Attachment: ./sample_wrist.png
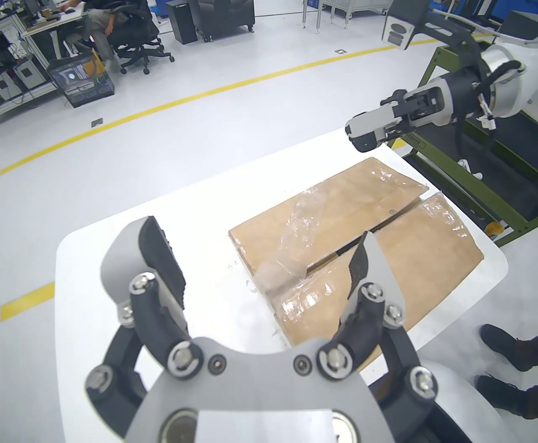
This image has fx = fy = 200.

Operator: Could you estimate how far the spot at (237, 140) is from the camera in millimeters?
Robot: The spot at (237, 140) sits about 1605 millimeters away.
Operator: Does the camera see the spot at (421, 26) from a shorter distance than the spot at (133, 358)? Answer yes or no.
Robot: no
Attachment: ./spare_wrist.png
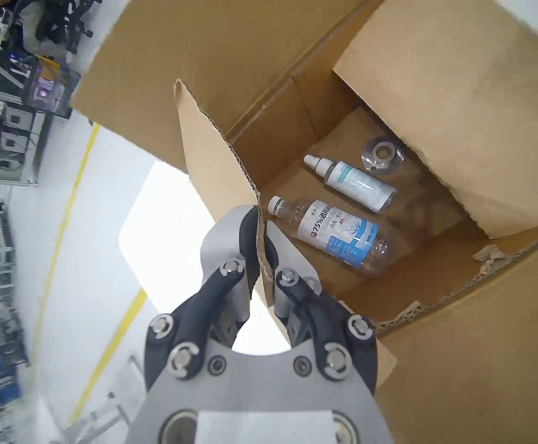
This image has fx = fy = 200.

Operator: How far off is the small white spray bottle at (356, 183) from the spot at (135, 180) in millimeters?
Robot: Estimated: 1691 millimeters.
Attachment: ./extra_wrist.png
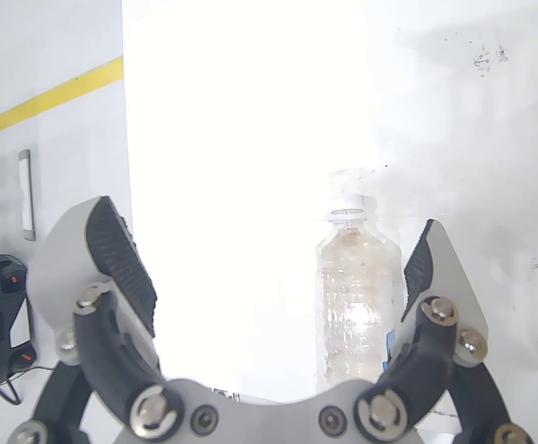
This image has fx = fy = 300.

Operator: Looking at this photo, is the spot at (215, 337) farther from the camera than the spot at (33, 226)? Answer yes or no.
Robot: no
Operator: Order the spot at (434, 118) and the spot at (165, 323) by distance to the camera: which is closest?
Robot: The nearer one is the spot at (434, 118).
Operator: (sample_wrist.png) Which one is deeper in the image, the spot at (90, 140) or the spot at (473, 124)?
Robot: The spot at (90, 140) is further.
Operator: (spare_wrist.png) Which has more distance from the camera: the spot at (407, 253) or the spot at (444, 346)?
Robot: Farther: the spot at (407, 253)
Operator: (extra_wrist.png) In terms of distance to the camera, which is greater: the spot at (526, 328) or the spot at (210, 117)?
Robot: Farther: the spot at (210, 117)
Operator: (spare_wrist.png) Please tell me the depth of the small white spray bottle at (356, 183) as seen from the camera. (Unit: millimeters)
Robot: Around 261 millimeters.
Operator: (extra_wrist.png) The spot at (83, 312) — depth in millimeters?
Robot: Estimated at 92 millimeters.
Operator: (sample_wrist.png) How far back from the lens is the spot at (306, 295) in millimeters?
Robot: Looks like 256 millimeters.
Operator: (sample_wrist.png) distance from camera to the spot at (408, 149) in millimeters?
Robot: Its depth is about 1451 millimeters.
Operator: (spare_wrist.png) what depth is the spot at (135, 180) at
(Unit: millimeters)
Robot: I'd estimate 1516 millimeters.
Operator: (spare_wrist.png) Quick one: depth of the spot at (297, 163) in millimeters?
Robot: Approximately 329 millimeters.
